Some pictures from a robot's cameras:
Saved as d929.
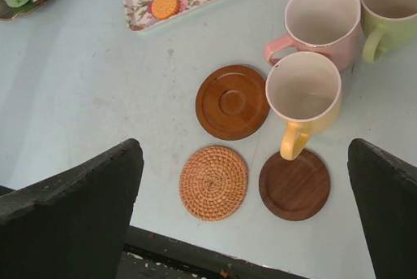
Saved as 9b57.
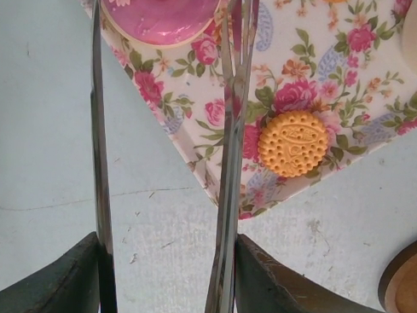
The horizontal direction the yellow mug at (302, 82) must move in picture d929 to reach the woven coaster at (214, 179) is left.
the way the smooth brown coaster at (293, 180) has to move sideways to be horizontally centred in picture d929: left.
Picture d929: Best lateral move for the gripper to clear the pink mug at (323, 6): left.
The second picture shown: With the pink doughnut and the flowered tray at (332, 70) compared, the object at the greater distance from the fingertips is the flowered tray.
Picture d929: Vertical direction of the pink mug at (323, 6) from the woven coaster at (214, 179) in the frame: up
